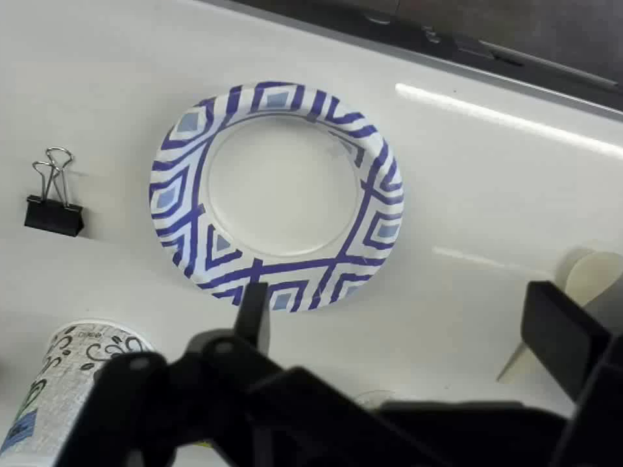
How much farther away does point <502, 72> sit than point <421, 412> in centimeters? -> 21.7 cm
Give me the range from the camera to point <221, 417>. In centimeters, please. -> 10.1 cm
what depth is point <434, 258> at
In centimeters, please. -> 34.6 cm
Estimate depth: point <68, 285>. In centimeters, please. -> 35.4 cm
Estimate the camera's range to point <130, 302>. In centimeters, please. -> 36.0 cm
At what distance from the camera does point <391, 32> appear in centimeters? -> 30.3 cm
